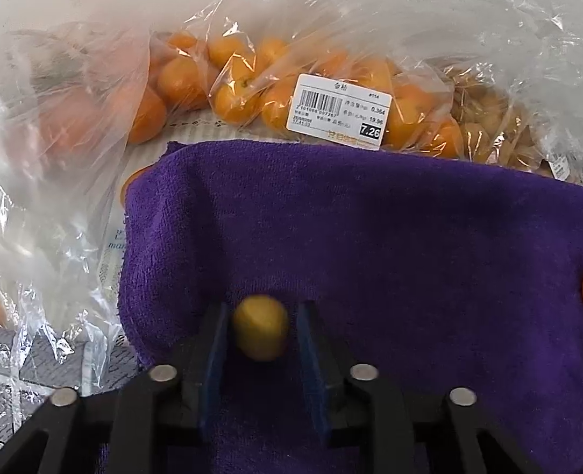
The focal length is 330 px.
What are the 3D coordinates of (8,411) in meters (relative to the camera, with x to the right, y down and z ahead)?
(-0.125, 0.082, 0.092)

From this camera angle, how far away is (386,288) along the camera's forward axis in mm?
142

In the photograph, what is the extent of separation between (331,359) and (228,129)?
0.146 metres

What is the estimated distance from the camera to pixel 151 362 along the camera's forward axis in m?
0.091

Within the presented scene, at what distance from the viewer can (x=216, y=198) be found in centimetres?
13.3

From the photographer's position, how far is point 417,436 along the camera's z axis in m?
0.067

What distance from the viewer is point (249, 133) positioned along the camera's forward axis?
0.182 metres

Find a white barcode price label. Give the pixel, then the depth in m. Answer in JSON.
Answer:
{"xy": [340, 111], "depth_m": 0.165}

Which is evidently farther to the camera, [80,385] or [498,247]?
[498,247]

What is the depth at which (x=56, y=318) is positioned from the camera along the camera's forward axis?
0.113 meters

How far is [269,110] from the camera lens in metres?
0.171

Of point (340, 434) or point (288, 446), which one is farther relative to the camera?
point (288, 446)

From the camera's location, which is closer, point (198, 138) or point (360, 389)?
point (360, 389)

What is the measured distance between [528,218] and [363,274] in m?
0.111

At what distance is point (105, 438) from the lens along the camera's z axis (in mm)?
60

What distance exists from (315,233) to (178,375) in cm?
8.8

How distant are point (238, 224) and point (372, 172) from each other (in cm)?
6.1

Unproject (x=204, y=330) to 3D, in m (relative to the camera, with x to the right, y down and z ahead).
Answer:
(-0.026, 0.029, 0.096)
